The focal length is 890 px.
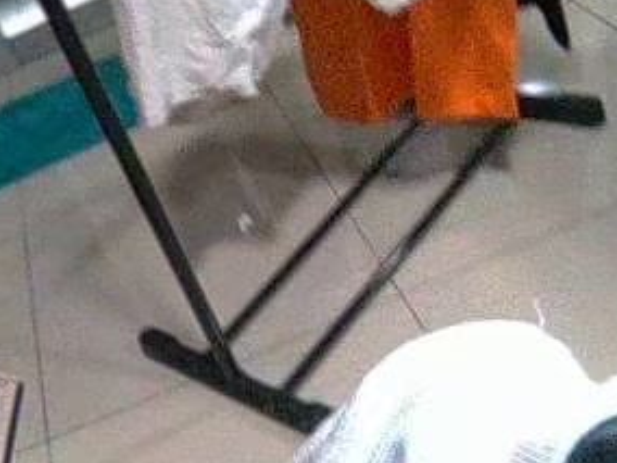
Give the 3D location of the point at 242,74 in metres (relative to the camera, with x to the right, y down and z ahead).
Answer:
(-0.080, -0.185, 1.061)

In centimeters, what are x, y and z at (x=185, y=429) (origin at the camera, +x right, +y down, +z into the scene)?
(-16.5, 26.9, 117.1)

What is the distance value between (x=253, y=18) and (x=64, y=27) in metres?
0.274

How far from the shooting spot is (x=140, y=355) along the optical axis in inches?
50.99

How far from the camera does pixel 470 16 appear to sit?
1.168 m

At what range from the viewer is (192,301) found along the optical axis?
1.078 meters

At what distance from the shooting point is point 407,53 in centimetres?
125.7

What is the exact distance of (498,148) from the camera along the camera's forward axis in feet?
4.659

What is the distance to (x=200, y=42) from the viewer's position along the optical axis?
3.458ft

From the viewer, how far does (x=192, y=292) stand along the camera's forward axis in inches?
41.99

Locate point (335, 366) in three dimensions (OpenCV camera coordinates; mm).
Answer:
(35, 182, 1194)

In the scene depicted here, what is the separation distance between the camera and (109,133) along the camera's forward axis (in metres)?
0.910

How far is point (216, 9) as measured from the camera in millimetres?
1043
